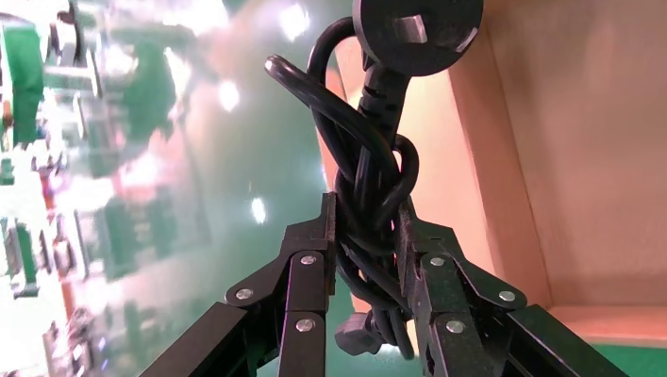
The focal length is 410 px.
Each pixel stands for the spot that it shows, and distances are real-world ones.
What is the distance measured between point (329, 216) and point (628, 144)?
0.224m

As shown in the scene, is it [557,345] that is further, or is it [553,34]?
[553,34]

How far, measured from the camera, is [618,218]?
0.267m

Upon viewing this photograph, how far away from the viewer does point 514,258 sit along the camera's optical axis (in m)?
0.293

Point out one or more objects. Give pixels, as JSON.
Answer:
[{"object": "power cord", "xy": [368, 173]}]

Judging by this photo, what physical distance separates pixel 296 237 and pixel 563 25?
256 mm

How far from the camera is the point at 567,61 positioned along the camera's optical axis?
0.922ft

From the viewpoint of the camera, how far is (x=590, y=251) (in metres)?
0.281

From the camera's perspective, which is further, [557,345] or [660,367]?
[660,367]

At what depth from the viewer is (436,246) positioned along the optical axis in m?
0.132

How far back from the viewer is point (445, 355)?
0.085 m

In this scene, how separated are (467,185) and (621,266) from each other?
115 millimetres

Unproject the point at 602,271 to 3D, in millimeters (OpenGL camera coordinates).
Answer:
(187, -58, -276)

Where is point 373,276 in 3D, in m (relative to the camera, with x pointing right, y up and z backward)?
(0.016, -0.035, -0.161)

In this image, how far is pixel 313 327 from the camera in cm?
9.3

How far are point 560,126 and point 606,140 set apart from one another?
31mm

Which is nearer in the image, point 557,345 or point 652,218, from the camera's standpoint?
point 557,345

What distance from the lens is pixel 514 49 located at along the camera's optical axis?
30.4 centimetres
